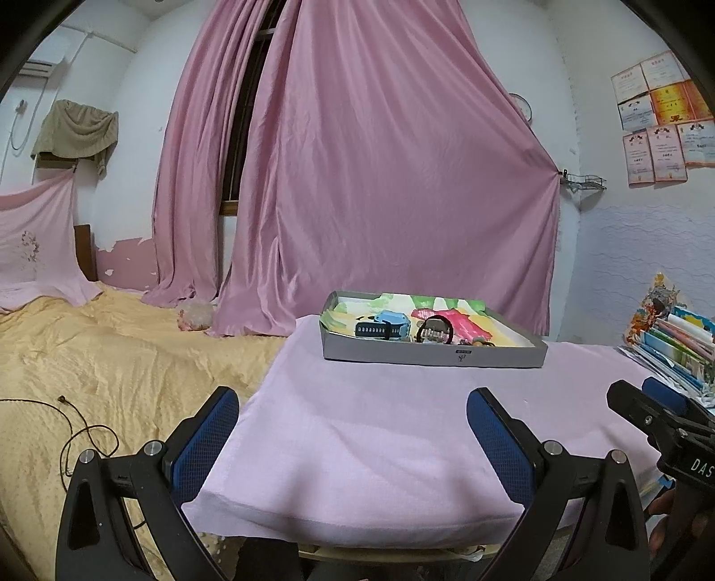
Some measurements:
I'm trying to tell which is farther from the camera, the point at (359, 465) or the point at (540, 225).
Answer: point at (540, 225)
Tell me how far into the scene the point at (420, 293) sits, measured from the camera. I need it in cm. Leave out the unit.
Answer: 118.8
For this image, determine the depth of the point at (278, 102). I need it in cm. Leave out the unit.
Answer: 98.5
Let me know whether the point at (442, 239) is farther from the camera than 200 cm.
Answer: No.
Distance from the point at (248, 300) to the point at (359, 465), in cm? Leave out the unit.
Answer: 98.6
Estimate how far from the lens the point at (248, 300) is. I need it in cm. Leave out the unit.
Answer: 105.2
Give an estimate of the distance between the point at (278, 102) and the point at (442, 239). I need it in cm. Leave out the unit.
Answer: 101.4
